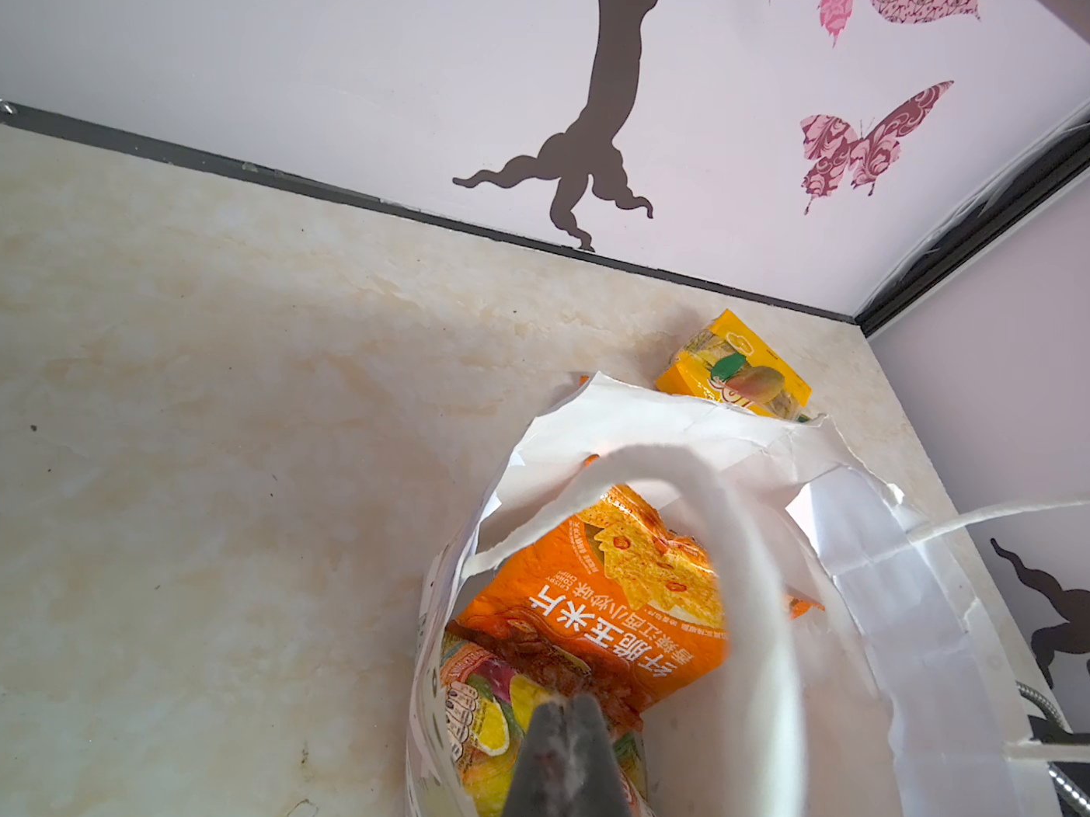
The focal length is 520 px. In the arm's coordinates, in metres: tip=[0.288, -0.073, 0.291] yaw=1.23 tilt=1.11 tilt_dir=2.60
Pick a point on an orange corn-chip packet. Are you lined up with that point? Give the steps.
Orange corn-chip packet: at (600, 610)
Spot straight below the gripper: (374, 799)
Gap right in the picture ≈ 0.083 m
Gap up in the picture ≈ 0.072 m
Picture right, in the arm's axes = (cos(yaw), sin(yaw)) = (cos(1.23), sin(1.23)) = (0.334, 0.942)
Picture up, in the arm's axes = (-sin(yaw), cos(yaw)) = (-0.942, 0.334)
Move = gap right * picture right + gap up * picture up = 0.083 * (0.334, 0.942) + 0.072 * (-0.942, 0.334) = (-0.040, 0.102) m
Goal = tip + move = (0.288, -0.073) + (-0.040, 0.102) = (0.248, 0.029) m
Length of the move = sqrt((-0.040)^2 + 0.102^2) = 0.110 m
Lined up (within 0.02 m)? 0.110 >= 0.02, so no
